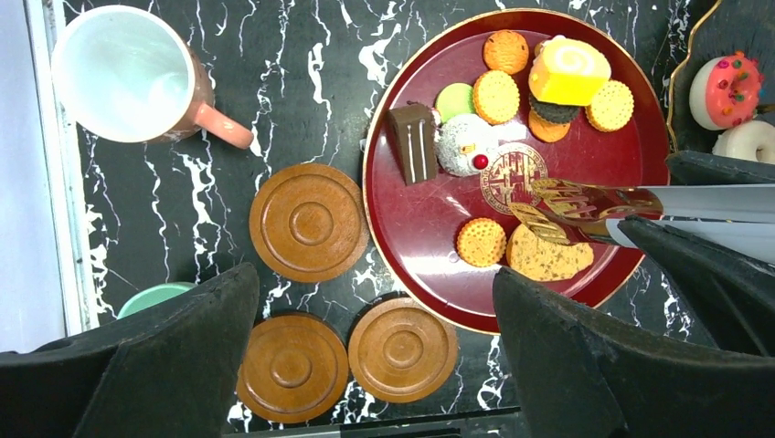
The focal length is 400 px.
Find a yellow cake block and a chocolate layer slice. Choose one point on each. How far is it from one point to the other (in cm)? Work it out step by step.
Yellow cake block: at (571, 67), depth ~ 32.9 cm
Chocolate layer slice: at (410, 119), depth ~ 32.1 cm
Offset across the image ~ 14.4 cm
Depth offset = 32.9 - 32.1 = 0.8 cm
Straight-line distance = sqrt(offset across the image**2 + depth offset**2) = sqrt(14.4**2 + 0.8**2) = 14.4 cm
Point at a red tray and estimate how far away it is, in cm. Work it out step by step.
Pixel: (418, 213)
Opposite edges: (383, 256), (621, 48)
Size in the image = sqrt((621 - 383)**2 + (256 - 48)**2) = 316 px
Physical size ~ 29.2 cm
Distance = focal length * physical size / size in the image = 400 * 29.2 / 316 = 37.0 cm
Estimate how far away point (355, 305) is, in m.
0.386
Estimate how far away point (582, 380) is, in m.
0.083
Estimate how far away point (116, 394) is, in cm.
6.9
